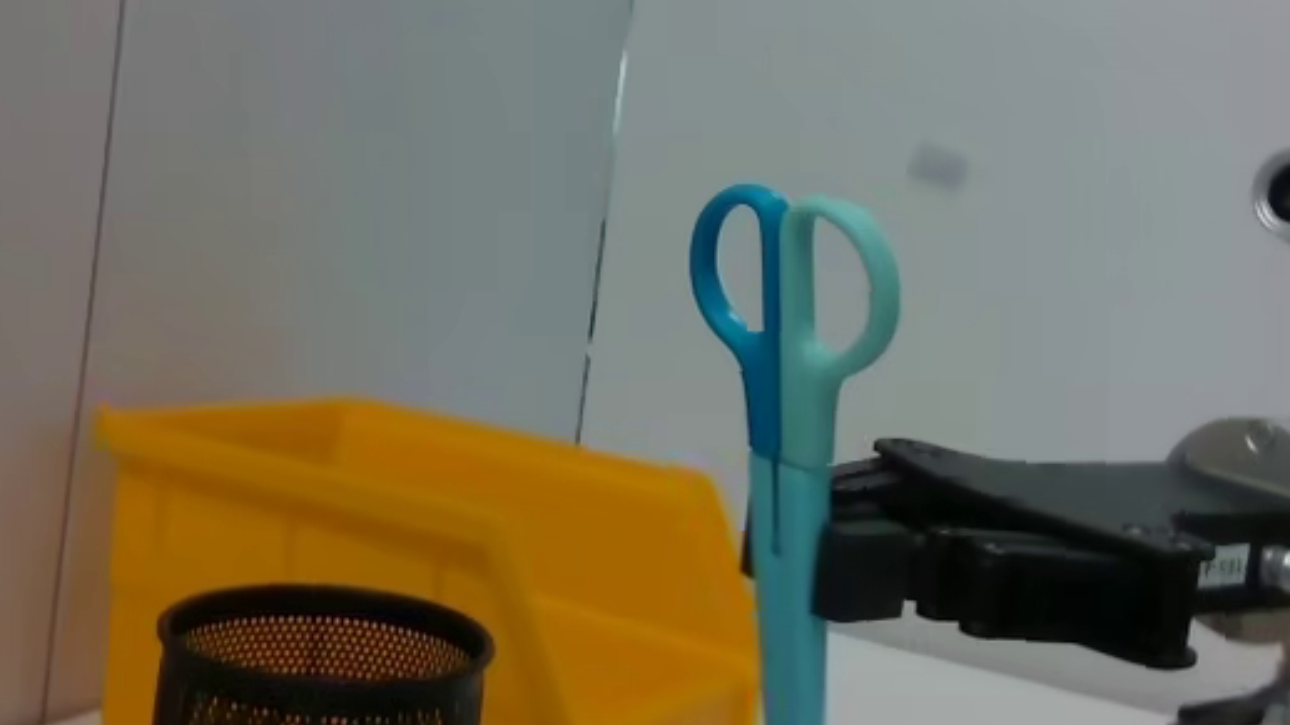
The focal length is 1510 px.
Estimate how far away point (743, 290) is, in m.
0.906
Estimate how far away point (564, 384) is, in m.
0.925
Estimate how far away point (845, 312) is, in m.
0.877
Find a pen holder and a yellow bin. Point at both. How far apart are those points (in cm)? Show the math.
Pen holder: at (320, 711), depth ≈ 34.3 cm
Yellow bin: at (596, 561), depth ≈ 59.5 cm
Gap across the image ≈ 6.9 cm
Depth gap = 59.5 - 34.3 = 25.2 cm
Total distance = √(gap across the image² + depth gap²) = √(6.9² + 25.2²) = 26.1 cm
